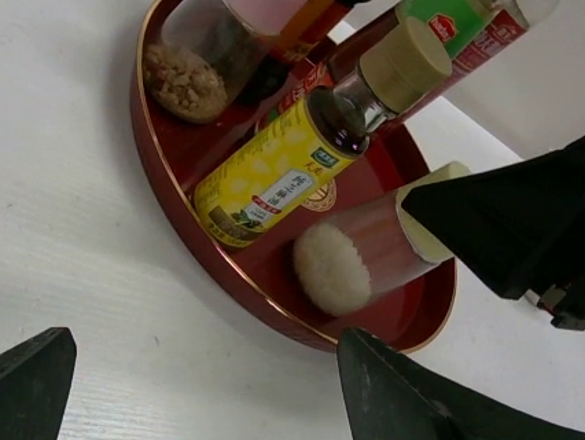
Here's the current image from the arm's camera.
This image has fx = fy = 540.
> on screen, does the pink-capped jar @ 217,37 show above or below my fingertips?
Above
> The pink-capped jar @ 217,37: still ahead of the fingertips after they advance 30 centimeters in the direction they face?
No
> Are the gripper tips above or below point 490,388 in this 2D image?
Above
